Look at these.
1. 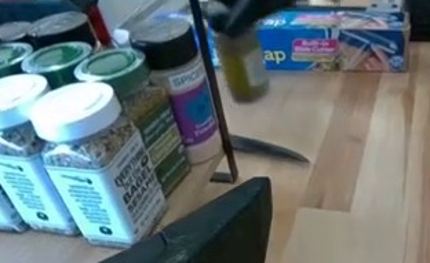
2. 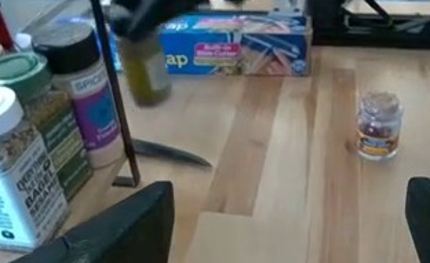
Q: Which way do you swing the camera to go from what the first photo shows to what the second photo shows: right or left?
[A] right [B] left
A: [A] right
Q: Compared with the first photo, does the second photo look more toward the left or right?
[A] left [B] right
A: [B] right
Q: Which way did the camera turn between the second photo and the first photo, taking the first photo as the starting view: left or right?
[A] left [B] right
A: [B] right
